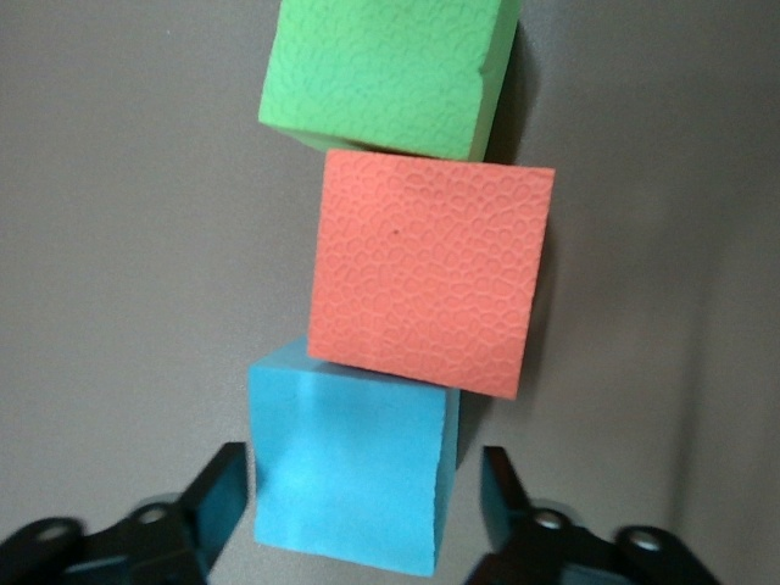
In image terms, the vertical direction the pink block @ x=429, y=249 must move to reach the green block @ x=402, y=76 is up.
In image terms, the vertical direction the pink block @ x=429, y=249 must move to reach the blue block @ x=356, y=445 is down.
